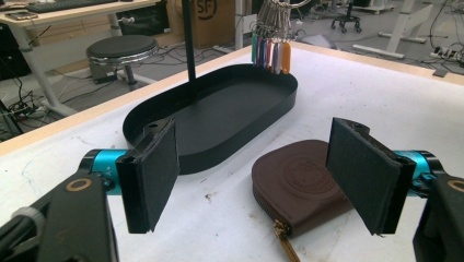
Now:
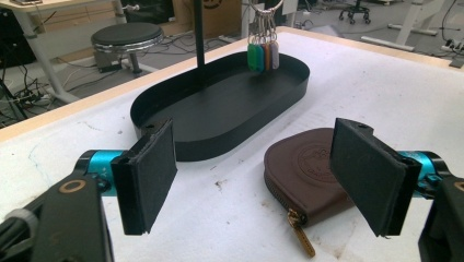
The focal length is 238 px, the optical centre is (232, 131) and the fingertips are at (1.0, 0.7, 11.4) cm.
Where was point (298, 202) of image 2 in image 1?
[283, 213]
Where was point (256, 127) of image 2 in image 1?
[246, 139]
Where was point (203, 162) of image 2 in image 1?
[193, 175]
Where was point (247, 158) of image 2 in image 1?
[237, 171]
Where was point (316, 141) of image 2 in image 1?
[302, 153]
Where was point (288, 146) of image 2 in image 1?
[275, 158]
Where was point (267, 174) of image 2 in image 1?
[255, 186]
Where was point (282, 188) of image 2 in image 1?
[269, 200]
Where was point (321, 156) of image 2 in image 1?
[306, 168]
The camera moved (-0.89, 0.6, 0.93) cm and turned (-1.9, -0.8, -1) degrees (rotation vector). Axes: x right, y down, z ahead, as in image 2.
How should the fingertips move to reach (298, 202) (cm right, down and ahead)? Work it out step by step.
Match in image 1: (283, 213)
Lens distortion: small
With the camera's turn undone = (283, 213) rotated by (1.9, 0.8, 1) degrees = (285, 205)
Disparity in x = 285 - 298 = -13 px
Pixels from centre = 285 - 232 = 53 px
Depth = (focal length · move right - pixels from centre · move ahead) / disparity = (238 · (-0.89) - 53 · 0.93) / (-13) = (-211.82 - 49.29) / (-13) = -261.11 / (-13) = 20.1 cm
Right of the camera = (x - centre x) · depth / focal length = (298 - 232) · 20.1 / 238 = 5.6 cm
Down from the camera = (y - centre y) · depth / focal length = (202 - 131) · 20.1 / 238 = 6.0 cm
Offset = (right, down, depth) - fingertips = (5.6, 6.0, 20.1) - (1.0, 0.7, 11.4) = (4.6, 5.3, 8.7) cm
Between the fingers? no
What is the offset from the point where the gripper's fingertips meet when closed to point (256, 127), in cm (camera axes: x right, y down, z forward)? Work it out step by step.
Match in image 1: (246, 139)
Lens distortion: small
With the camera's turn undone = (246, 139) rotated by (1.9, 0.8, 1) degrees = (249, 131)
Disparity in x = 249 - 256 = -7 px, too small to triangulate
Depth ≈ 29.9 cm
Right of the camera = (x - centre x) · depth / focal length = (256 - 232) · 29.9 / 238 = 3.0 cm
Down from the camera = (y - centre y) · depth / focal length = (127 - 131) · 29.9 / 238 = -0.5 cm
Offset = (right, down, depth) - fingertips = (3.0, -0.5, 29.9) - (1.0, 0.7, 11.4) = (2.0, -1.2, 18.5) cm
Between the fingers? no
